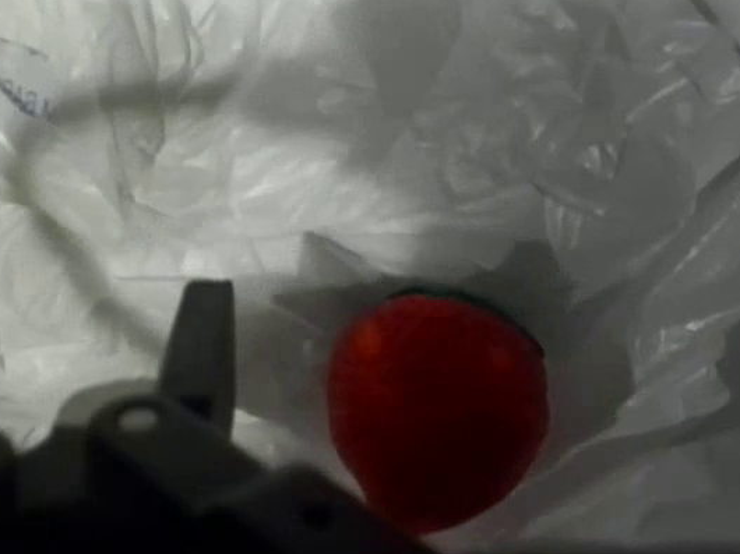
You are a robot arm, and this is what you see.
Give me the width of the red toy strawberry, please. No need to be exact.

5 cm.

